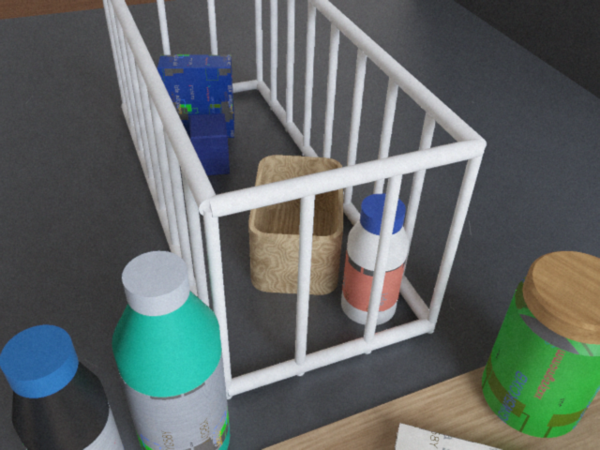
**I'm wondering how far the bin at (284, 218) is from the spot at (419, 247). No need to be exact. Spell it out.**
One hundred twenty-three millimetres.

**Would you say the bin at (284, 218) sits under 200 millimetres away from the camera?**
Nope.

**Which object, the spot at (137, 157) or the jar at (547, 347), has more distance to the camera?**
The spot at (137, 157).

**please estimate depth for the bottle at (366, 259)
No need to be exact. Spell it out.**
Four hundred eleven millimetres.

